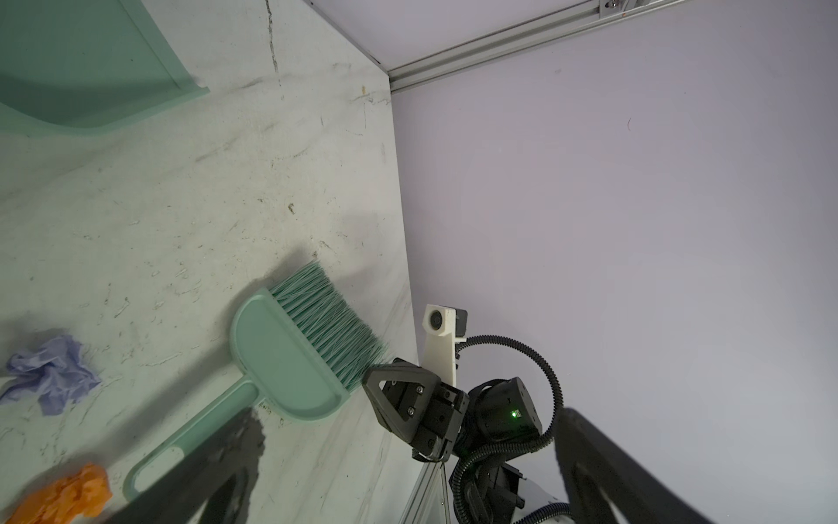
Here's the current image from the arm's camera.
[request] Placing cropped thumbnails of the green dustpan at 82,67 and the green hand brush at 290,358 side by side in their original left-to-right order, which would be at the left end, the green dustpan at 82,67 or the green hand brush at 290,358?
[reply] the green dustpan
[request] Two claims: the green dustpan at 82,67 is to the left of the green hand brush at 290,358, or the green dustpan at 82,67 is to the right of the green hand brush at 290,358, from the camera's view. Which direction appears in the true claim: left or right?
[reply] left
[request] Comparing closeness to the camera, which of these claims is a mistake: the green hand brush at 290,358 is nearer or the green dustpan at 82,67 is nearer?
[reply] the green hand brush is nearer
